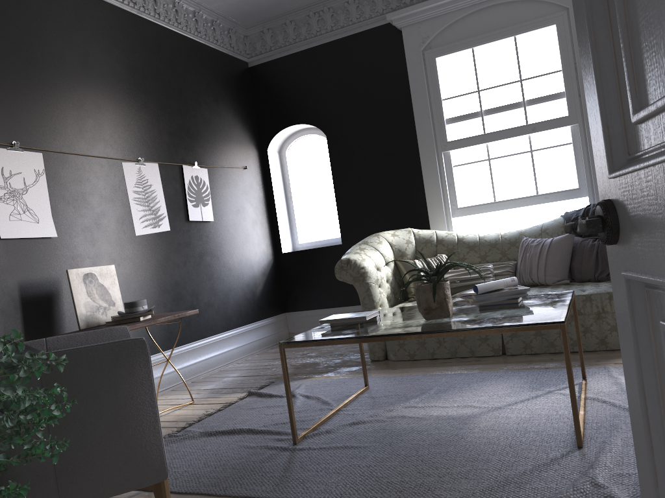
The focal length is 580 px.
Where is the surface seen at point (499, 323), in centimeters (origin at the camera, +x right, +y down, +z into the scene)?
(77, 29, 266)

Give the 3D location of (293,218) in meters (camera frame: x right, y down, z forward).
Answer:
(-0.51, -0.54, 7.49)

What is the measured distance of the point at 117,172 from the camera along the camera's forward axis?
503 centimetres

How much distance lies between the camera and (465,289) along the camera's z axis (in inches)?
201

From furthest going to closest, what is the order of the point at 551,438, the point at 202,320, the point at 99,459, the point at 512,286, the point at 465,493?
the point at 202,320 → the point at 512,286 → the point at 551,438 → the point at 465,493 → the point at 99,459

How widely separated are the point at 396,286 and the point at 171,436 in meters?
2.62

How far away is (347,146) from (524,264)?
2.65 meters

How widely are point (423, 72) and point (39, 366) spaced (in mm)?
5489

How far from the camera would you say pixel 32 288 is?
4.14m

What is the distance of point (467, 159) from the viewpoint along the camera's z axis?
618 centimetres

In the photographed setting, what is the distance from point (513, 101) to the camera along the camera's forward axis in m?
5.90

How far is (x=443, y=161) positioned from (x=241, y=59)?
9.40 ft

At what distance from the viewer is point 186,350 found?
217 inches

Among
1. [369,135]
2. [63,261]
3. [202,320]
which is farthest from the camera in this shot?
[369,135]

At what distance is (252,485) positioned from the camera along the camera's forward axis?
2621mm

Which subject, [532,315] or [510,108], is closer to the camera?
[532,315]

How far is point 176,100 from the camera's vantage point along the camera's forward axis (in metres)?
5.89

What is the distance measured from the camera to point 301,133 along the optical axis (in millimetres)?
7349

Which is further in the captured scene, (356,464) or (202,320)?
(202,320)

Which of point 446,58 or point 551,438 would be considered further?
point 446,58

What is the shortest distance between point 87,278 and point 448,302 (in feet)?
8.79

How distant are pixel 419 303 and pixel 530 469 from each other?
41.7 inches

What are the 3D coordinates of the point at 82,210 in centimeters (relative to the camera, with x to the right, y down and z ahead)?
(-201, -40, 463)
